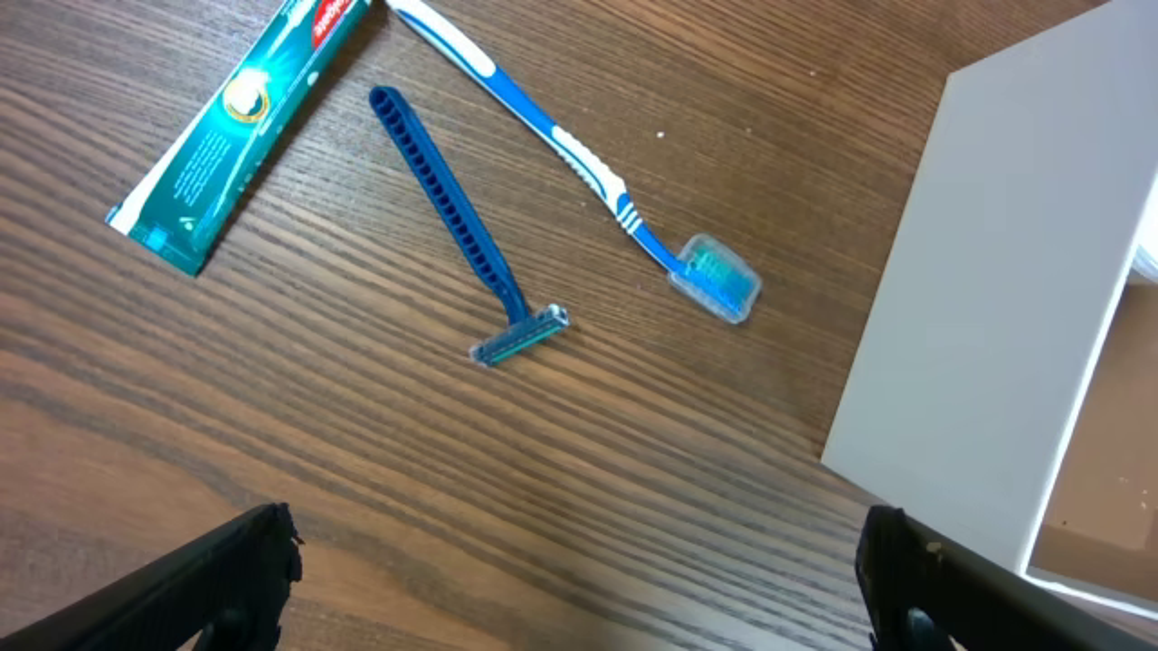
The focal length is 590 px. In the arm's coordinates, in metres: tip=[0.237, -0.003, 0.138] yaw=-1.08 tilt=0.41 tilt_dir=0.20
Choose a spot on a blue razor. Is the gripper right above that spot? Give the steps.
Blue razor: pixel (532, 328)
Going straight down, the gripper lands at: (534, 384)
Offset right in the image ≈ -0.002 m
Offset up in the image ≈ 0.025 m
Image right, in the arm's axes = (cos(yaw), sin(yaw)) = (cos(-1.08), sin(-1.08)) = (0.471, -0.882)
Image up, in the arm's axes = (-sin(yaw), cos(yaw)) = (0.882, 0.471)
Move = offset right × image right + offset up × image up = -0.002 × (0.471, -0.882) + 0.025 × (0.882, 0.471) = (0.021, 0.014) m
New position = tip + move = (0.237, -0.003) + (0.021, 0.014) = (0.258, 0.011) m
Distance to move = √(0.021² + 0.014²) = 0.025 m
Lined up (within 0.02 m)? 0.025 ≥ 0.02, so no
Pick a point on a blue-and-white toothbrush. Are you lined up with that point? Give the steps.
Blue-and-white toothbrush: pixel (713, 277)
Going straight down, the gripper lands at: (534, 384)
Offset right in the image ≈ 0.071 m
Offset up in the image ≈ 0.044 m
Image right, in the arm's axes = (cos(yaw), sin(yaw)) = (cos(-1.08), sin(-1.08)) = (0.471, -0.882)
Image up, in the arm's axes = (-sin(yaw), cos(yaw)) = (0.882, 0.471)
Move = offset right × image right + offset up × image up = 0.071 × (0.471, -0.882) + 0.044 × (0.882, 0.471) = (0.072, -0.042) m
New position = tip + move = (0.237, -0.003) + (0.072, -0.042) = (0.309, -0.045) m
Distance to move = √(0.072² + (-0.042)²) = 0.083 m
Lined up (within 0.02 m)? 0.083 ≥ 0.02, so no
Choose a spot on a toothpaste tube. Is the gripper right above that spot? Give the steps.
Toothpaste tube: pixel (174, 208)
Going straight down, the gripper lands at: (534, 384)
Offset right in the image ≈ -0.133 m
Offset up in the image ≈ 0.068 m
Image right, in the arm's axes = (cos(yaw), sin(yaw)) = (cos(-1.08), sin(-1.08)) = (0.471, -0.882)
Image up, in the arm's axes = (-sin(yaw), cos(yaw)) = (0.882, 0.471)
Move = offset right × image right + offset up × image up = -0.133 × (0.471, -0.882) + 0.068 × (0.882, 0.471) = (-0.003, 0.149) m
New position = tip + move = (0.237, -0.003) + (-0.003, 0.149) = (0.234, 0.146) m
Distance to move = √((-0.003)² + 0.149²) = 0.149 m
Lined up (within 0.02 m)? 0.149 ≥ 0.02, so no
